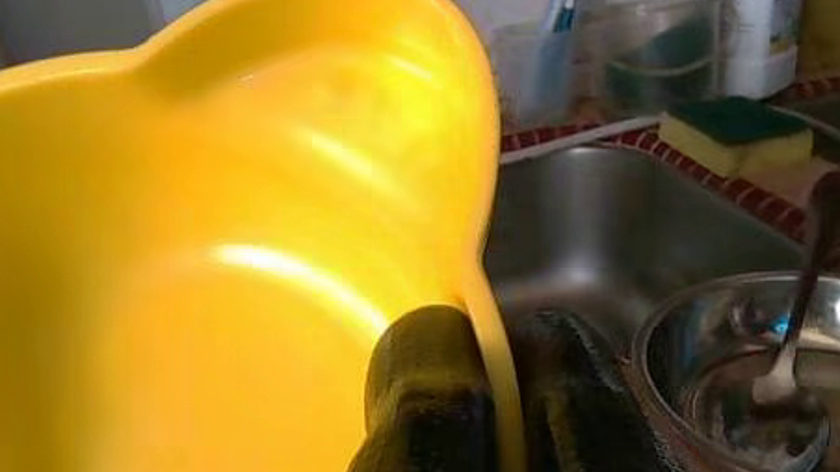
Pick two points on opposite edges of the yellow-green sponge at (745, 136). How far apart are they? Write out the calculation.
True span ≈ 10.5 cm
Opposite edges: (660, 136), (811, 136)
Span in pixels = 811 − 660 = 151 px
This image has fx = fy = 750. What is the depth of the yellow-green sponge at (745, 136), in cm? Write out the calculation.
Distance from the camera = focal length × true span / span in pixels = 750 × 10.5 / 151 = 52.2 cm
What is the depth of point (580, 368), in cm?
7.7
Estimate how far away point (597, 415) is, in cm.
7.0
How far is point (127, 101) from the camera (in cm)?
12.0
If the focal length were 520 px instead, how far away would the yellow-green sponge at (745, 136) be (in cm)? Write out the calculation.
Distance from the camera = focal length × true span / span in pixels = 520 × 10.5 / 151 = 36.2 cm
